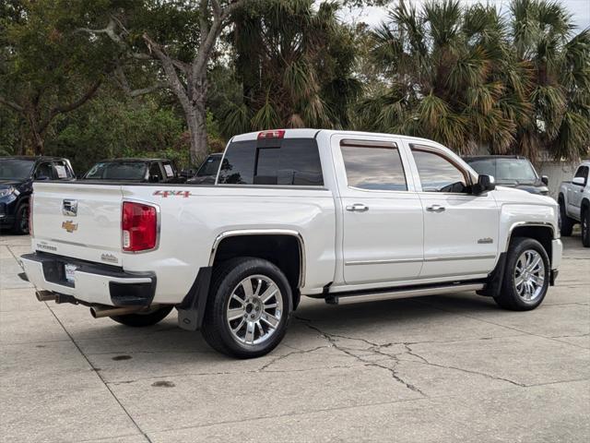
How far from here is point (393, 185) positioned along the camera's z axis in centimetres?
726

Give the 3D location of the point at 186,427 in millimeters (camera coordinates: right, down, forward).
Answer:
(-670, 1274, 4504)

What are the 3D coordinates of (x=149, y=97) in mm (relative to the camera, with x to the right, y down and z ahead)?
(-7508, -6412, 37656)

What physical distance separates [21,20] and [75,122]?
7.68m

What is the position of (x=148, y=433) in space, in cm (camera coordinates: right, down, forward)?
(-88, 128, 441)

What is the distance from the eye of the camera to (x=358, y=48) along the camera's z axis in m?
21.6

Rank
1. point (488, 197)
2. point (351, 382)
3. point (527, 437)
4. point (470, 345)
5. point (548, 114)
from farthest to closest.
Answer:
point (548, 114), point (488, 197), point (470, 345), point (351, 382), point (527, 437)

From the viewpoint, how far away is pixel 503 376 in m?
5.67

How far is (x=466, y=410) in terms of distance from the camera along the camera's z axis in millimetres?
4863

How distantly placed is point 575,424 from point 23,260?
4753mm

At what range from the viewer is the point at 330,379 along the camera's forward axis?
5.57 metres

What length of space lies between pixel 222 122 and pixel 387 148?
13872 millimetres

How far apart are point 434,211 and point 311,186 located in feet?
4.94

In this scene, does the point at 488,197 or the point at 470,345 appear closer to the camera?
the point at 470,345

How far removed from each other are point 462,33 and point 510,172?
5.65 metres

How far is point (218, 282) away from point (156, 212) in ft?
2.70

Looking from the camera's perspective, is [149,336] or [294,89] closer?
[149,336]

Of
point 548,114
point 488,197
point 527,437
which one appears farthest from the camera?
point 548,114

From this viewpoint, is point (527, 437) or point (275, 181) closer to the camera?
point (527, 437)

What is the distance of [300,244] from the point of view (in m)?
6.38

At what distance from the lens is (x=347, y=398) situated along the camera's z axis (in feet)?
16.8

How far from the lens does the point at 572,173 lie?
70.1 feet

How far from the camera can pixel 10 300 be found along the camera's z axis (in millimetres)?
9211
